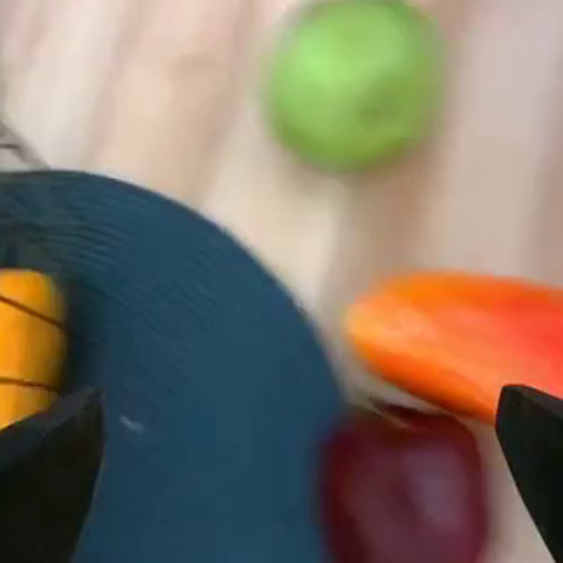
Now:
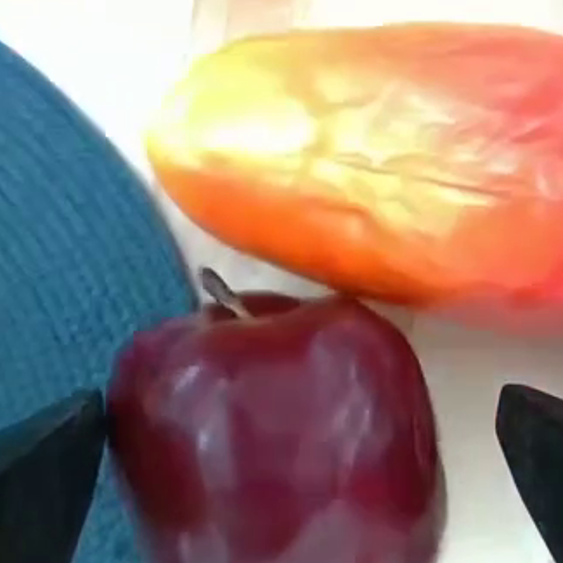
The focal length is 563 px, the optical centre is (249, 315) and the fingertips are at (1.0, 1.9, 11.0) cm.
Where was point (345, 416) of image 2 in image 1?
[450, 477]
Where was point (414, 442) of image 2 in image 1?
[484, 493]
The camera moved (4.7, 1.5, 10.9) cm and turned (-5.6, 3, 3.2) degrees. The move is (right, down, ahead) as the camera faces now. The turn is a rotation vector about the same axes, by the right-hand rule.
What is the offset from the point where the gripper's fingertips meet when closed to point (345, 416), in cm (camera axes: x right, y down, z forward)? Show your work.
Match in image 1: (450, 477)
Lens distortion: small
With the camera's turn undone = (450, 477) rotated by (5.6, -3, -3.2) degrees = (420, 407)
Disparity in x = 420 - 345 = 75 px
Pixels from centre = 420 - 249 = 171 px
Depth = (focal length * move right - pixels from centre * move ahead) / disparity = (563 * 4.7 - 171 * 10.9) / 75 = (2646.1 - 1863.9) / 75 = 782.2 / 75 = 10.4 cm
Right of the camera = (x - centre x) * depth / focal length = (345 - 249) * 10.4 / 563 = 1.8 cm
Down from the camera = (y - centre y) * depth / focal length = (416 - 315) * 10.4 / 563 = 1.9 cm
Offset = (right, down, depth) - fingertips = (1.8, 1.9, 10.4) - (1.0, 1.9, 11.0) = (0.8, 0.0, -0.6) cm
Between the fingers? yes
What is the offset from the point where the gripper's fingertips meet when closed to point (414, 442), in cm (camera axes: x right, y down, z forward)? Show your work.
Match in image 1: (484, 493)
Lens distortion: small, but the point shifts too little to triangulate reliably
Depth by eye ≈ 10.5 cm
Right of the camera = (x - centre x) * depth / focal length = (414 - 249) * 10.5 / 563 = 3.1 cm
Down from the camera = (y - centre y) * depth / focal length = (442 - 315) * 10.5 / 563 = 2.4 cm
Offset = (right, down, depth) - fingertips = (3.1, 2.4, 10.5) - (1.0, 1.9, 11.0) = (2.1, 0.5, -0.5) cm
Between the fingers? maybe
